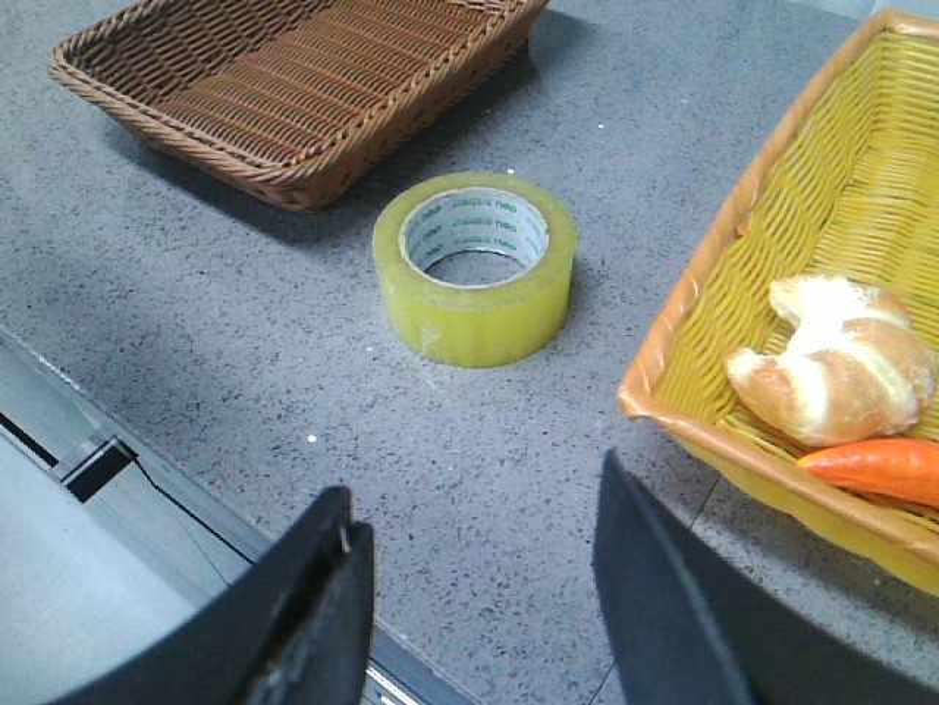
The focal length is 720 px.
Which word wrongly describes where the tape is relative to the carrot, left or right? right
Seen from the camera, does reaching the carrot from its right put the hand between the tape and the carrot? no
